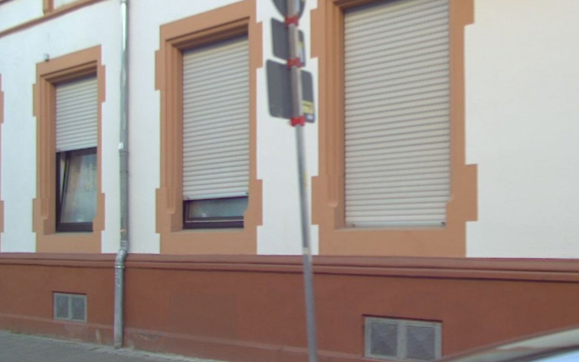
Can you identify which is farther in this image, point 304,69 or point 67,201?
point 67,201

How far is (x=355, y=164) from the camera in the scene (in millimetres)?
6516

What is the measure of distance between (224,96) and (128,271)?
2.49 meters

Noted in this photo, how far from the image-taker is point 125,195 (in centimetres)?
823

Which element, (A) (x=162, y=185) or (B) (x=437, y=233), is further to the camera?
(A) (x=162, y=185)

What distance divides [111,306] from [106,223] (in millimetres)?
1100

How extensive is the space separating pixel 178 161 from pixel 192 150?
22 cm

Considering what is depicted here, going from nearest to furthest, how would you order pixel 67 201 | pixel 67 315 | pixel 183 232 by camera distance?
1. pixel 183 232
2. pixel 67 315
3. pixel 67 201

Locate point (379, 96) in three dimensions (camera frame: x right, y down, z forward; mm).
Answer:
(896, -808, 6396)

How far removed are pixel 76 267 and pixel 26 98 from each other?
2.84m

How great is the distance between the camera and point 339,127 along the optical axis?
657cm

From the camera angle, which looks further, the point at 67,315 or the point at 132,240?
the point at 67,315

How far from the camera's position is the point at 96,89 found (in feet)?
30.0

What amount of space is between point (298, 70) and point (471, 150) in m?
2.31

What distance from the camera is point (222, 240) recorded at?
725cm

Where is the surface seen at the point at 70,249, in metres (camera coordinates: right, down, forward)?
(-3.12, 0.95, 9.00)

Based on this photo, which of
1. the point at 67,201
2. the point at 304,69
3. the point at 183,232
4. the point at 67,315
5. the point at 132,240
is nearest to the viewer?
the point at 304,69

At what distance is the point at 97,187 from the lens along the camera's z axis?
9.59m

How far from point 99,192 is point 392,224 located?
502cm

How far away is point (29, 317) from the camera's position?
9.44 m

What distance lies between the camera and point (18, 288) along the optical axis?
379 inches

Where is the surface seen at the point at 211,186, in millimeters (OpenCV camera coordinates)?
(-937, 72, 7712)

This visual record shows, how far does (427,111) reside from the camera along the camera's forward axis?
239 inches
